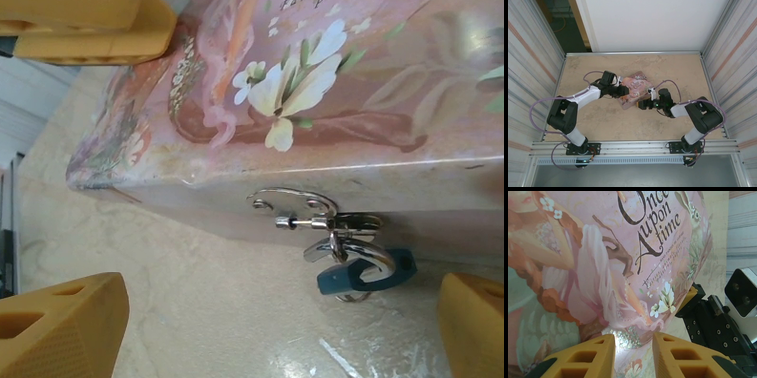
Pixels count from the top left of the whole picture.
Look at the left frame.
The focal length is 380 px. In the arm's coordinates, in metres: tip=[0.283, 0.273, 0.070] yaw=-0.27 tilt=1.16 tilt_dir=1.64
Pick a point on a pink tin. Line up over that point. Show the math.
Pink tin: at (405, 72)
Going straight down, the gripper lands at: (383, 324)
Error right in the image: about 0.047 m
Error up in the image: about 0.024 m
Image right, in the arm's axes = (cos(yaw), sin(yaw)) = (cos(-0.27), sin(-0.27)) = (0.964, -0.267)
Image up, in the arm's axes = (-sin(yaw), cos(yaw)) = (0.267, 0.964)
Move = error right * image right + error up * image up = 0.047 * (0.964, -0.267) + 0.024 * (0.267, 0.964) = (0.052, 0.011) m
Goal = tip + move = (0.283, 0.273) + (0.052, 0.011) = (0.335, 0.284) m
Length of the move = sqrt(0.052^2 + 0.011^2) = 0.053 m
Lined up before moving (within 0.02 m)? 0.053 >= 0.02, so no
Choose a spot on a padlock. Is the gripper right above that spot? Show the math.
Padlock: at (363, 272)
Going straight down, the gripper lands at: (383, 324)
Error right in the image: about 0.010 m (as if seen from straight overhead; perspective puts the point's pixel left of the landing spot)
Error up in the image: about 0.009 m
Image right, in the arm's axes = (cos(yaw), sin(yaw)) = (cos(-0.27), sin(-0.27)) = (0.964, -0.267)
Image up, in the arm's axes = (-sin(yaw), cos(yaw)) = (0.267, 0.964)
Move = error right * image right + error up * image up = 0.010 * (0.964, -0.267) + 0.009 * (0.267, 0.964) = (0.012, 0.006) m
Goal = tip + move = (0.283, 0.273) + (0.012, 0.006) = (0.295, 0.279) m
Length of the move = sqrt(0.012^2 + 0.006^2) = 0.013 m
Lined up (within 0.02 m)? 0.013 < 0.02, so yes
